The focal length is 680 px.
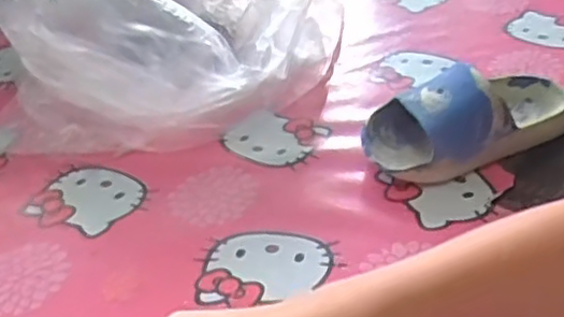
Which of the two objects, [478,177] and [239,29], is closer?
[478,177]

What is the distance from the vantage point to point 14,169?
0.56 meters

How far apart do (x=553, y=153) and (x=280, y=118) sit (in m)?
0.22

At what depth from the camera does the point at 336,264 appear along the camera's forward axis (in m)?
0.46

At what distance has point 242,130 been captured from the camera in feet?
1.91

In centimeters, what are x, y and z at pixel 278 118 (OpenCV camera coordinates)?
(-0.3, -3.5, 59.3)

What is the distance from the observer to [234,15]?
728mm

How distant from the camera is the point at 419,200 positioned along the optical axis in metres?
0.50

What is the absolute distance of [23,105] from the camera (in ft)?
1.96

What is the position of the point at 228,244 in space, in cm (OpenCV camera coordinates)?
(-3.7, 6.0, 47.9)

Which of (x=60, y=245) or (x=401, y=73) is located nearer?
(x=60, y=245)

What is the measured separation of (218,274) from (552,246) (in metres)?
0.21

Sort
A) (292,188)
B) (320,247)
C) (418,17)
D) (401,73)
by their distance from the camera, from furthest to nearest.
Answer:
1. (418,17)
2. (401,73)
3. (292,188)
4. (320,247)

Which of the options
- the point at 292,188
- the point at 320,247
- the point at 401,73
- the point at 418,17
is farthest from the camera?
the point at 418,17

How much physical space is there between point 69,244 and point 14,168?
0.382ft

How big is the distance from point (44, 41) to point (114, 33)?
0.195 feet

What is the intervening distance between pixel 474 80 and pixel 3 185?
0.38m

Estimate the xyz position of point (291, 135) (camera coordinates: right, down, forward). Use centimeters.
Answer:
(0.8, -1.9, 57.5)

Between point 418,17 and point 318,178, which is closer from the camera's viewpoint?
point 318,178

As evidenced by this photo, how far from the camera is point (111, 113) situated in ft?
1.88

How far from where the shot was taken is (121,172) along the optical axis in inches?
21.61

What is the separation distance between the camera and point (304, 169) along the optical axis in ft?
1.76

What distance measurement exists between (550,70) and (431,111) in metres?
0.19
